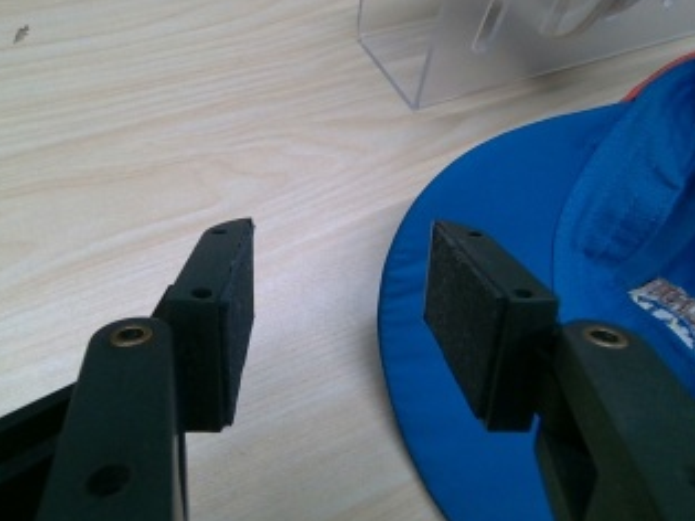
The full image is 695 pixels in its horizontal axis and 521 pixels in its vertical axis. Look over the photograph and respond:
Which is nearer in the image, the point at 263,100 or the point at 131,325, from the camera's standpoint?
the point at 131,325

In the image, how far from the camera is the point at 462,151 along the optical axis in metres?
0.228

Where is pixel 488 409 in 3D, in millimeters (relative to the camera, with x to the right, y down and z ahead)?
(25, 26, 87)

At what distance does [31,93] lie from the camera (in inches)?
8.71

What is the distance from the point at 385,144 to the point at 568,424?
171 millimetres

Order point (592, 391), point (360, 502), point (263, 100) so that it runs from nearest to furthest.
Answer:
point (592, 391), point (360, 502), point (263, 100)

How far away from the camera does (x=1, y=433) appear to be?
61 mm

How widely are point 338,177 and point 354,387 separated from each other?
0.307 feet

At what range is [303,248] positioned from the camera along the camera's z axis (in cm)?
19.0

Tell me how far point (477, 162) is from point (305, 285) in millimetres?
75

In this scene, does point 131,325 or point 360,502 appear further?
point 360,502

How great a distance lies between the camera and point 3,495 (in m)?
0.058

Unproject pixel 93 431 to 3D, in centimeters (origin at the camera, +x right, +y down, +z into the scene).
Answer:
(-3.0, 2.0, 5.4)

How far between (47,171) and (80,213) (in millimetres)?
30

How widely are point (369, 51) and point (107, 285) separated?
182mm

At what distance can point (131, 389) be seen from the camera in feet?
0.201

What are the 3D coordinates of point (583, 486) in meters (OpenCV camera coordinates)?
(0.033, 0.032, 0.069)

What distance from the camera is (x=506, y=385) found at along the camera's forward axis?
84 mm

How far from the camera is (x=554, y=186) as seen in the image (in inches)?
7.10

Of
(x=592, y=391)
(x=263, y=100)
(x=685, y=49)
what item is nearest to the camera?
(x=592, y=391)

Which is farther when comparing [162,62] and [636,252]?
[162,62]

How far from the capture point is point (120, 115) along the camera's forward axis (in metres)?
0.219

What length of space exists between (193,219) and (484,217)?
113mm
